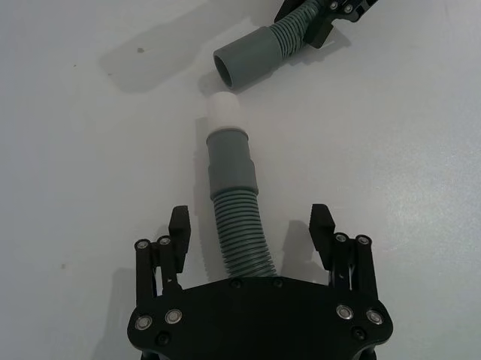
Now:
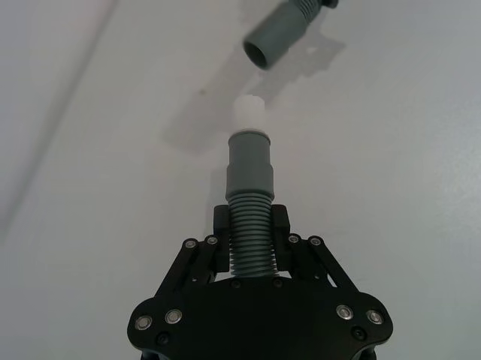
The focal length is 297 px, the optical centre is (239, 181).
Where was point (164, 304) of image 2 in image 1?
on the gripper
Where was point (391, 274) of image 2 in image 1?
hidden
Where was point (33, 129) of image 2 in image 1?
out of view
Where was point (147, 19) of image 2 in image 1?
out of view
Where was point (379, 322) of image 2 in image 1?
on the gripper
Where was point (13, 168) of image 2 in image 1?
out of view
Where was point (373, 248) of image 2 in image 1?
hidden
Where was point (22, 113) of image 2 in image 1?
out of view
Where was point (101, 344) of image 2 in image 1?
out of view
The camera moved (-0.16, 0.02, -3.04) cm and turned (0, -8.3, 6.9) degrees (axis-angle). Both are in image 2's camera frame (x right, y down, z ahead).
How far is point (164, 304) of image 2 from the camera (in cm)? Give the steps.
Same point in image 1: it moves with the camera, so can't triangulate
Depth ≈ 10.1 cm
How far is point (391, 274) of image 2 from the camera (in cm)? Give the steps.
Same point in image 1: hidden, so can't triangulate
Depth ≈ 16.8 cm
